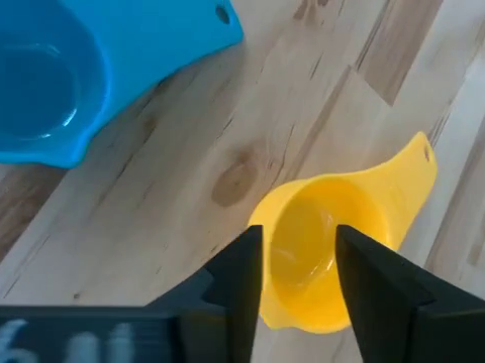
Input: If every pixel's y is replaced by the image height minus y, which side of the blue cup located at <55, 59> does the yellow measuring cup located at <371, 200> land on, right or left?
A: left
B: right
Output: B
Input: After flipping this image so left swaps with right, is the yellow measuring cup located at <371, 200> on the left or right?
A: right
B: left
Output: B
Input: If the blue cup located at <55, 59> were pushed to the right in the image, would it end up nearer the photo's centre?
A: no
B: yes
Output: B
